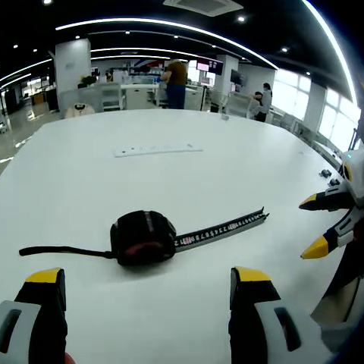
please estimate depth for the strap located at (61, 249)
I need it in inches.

Looks like 8 in.

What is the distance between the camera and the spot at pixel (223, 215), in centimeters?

Depth: 33 cm.

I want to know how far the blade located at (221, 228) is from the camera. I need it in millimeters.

I'd estimate 287 mm.

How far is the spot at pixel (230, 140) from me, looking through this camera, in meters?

The spot at pixel (230, 140) sits about 0.70 m away.

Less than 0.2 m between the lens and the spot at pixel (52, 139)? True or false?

false

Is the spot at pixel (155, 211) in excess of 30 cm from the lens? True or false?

false

